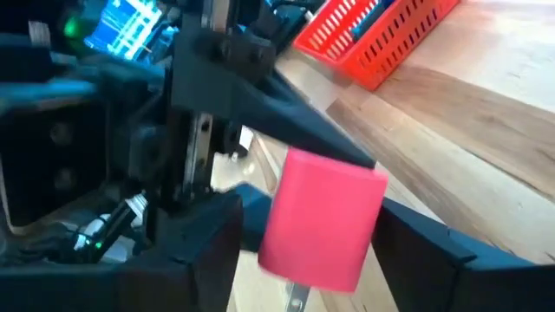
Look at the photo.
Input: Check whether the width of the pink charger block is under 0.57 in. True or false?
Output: False
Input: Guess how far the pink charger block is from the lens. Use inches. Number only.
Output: 3.3
